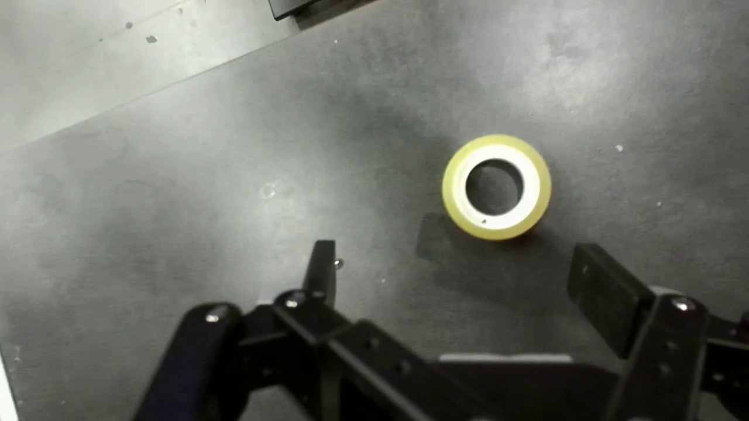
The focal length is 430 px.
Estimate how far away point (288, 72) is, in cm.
22.3
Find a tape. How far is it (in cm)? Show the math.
Pixel: (503, 148)
Endpoints: (442, 187), (550, 187)
Span in pixels = 550 - 442 = 108 px
True span ≈ 4.6 cm
Distance = focal length * true span / span in pixels = 430 * 4.6 / 108 = 18.3 cm
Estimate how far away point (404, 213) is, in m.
0.211
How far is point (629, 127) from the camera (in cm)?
18.6
